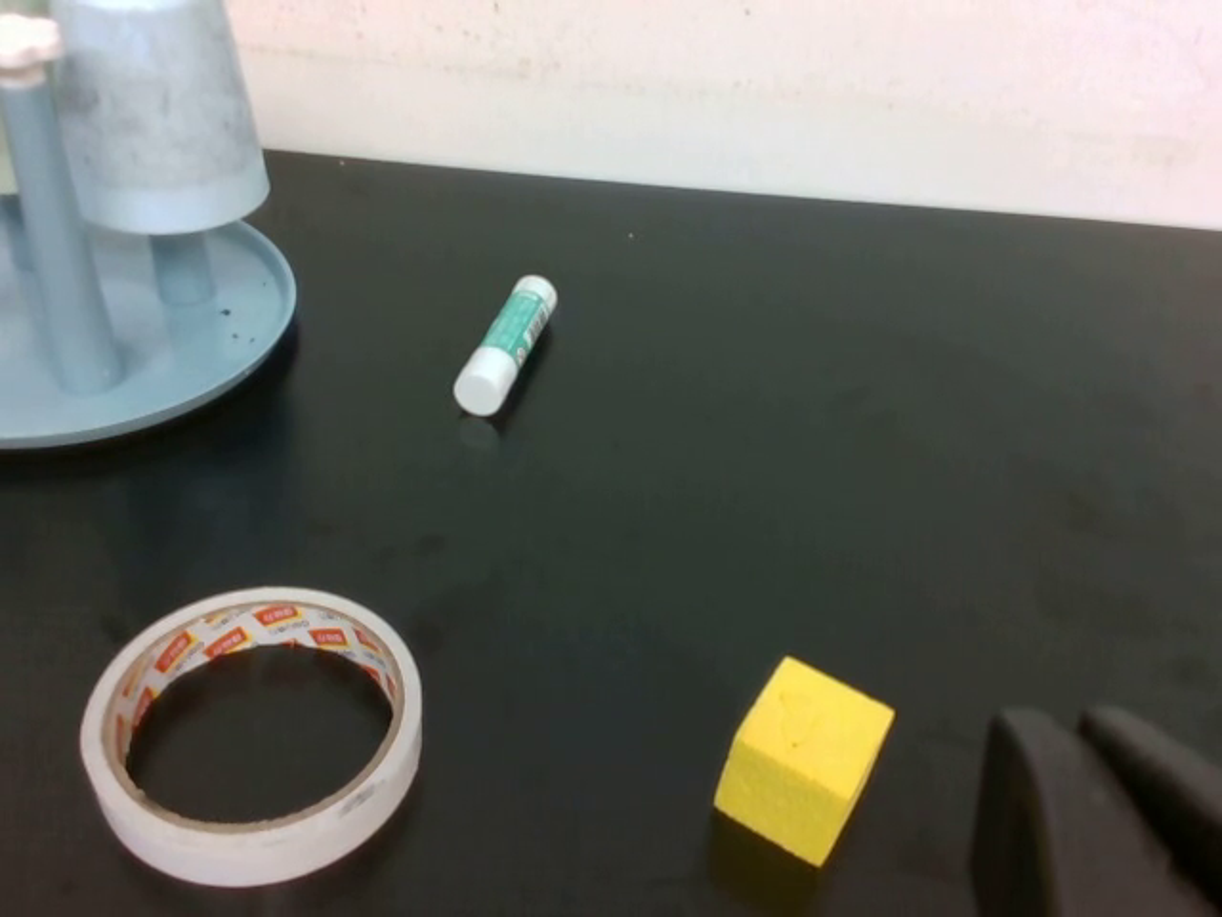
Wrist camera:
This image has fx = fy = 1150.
Question: is the yellow cube @ (802, 759) thinner than 17 mm across
(yes/no)
Answer: no

